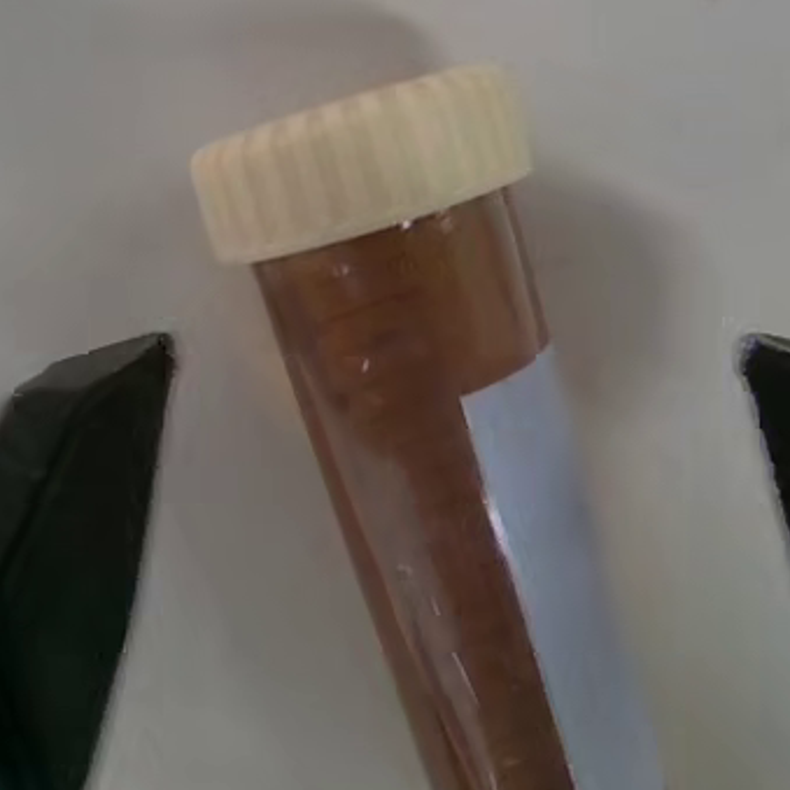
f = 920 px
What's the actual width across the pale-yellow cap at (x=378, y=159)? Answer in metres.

0.014 m

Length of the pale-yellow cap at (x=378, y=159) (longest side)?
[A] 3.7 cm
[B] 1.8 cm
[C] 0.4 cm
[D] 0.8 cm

A

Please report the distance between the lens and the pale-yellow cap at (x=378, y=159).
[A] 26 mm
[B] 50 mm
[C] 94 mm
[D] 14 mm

C

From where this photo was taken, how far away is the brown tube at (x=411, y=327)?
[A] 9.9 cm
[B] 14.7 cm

A

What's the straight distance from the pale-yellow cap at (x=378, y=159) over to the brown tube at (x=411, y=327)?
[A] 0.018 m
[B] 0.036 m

A

